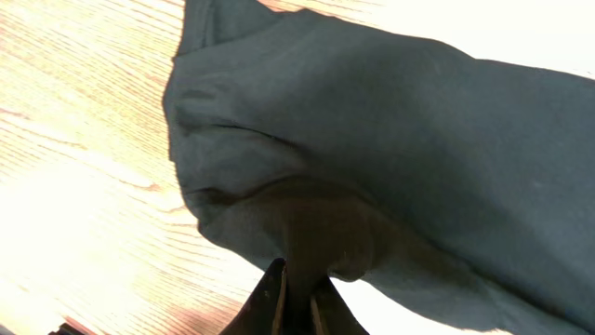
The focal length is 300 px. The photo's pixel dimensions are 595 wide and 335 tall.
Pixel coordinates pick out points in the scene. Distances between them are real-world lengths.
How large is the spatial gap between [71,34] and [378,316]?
1.190ft

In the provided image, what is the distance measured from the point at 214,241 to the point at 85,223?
14.7cm

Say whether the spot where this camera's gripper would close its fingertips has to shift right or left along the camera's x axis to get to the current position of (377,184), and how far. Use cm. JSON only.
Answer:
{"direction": "right", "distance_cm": 5.6}

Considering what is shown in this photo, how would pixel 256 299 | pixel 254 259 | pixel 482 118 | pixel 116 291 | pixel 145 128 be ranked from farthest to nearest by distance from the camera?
pixel 116 291 → pixel 145 128 → pixel 254 259 → pixel 482 118 → pixel 256 299

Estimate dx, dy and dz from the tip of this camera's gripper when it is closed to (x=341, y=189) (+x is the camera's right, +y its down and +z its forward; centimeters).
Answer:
(3.1, -1.9, 12.2)

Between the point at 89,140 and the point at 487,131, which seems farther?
the point at 89,140

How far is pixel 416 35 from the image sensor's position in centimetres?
20.3

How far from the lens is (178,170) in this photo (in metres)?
0.255

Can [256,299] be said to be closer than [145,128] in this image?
Yes

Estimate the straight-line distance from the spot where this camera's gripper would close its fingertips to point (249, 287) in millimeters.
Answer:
192

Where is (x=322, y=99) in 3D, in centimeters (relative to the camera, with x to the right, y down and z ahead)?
(1.6, -4.8, 21.1)

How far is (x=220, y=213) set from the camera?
242mm

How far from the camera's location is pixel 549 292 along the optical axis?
0.646 feet

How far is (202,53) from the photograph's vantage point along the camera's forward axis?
226mm

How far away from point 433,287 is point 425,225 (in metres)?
0.042

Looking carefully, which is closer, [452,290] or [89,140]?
[452,290]

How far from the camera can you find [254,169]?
0.745 feet

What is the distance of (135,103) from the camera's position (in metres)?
0.265

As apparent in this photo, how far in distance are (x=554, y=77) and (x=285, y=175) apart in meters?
0.181

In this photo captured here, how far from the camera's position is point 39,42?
0.917ft

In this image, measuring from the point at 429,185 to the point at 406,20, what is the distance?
0.113 m

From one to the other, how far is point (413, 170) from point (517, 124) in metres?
0.068

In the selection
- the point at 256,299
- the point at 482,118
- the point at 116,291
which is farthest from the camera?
the point at 116,291

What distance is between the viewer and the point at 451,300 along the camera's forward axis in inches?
8.04

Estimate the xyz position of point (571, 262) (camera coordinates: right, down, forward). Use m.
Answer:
(0.175, 0.061, 0.192)

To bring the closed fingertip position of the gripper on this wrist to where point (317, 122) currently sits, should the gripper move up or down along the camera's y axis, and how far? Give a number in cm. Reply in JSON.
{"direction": "up", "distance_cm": 6.6}

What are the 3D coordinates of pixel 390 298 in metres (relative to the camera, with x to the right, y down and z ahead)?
(0.068, 0.097, 0.226)
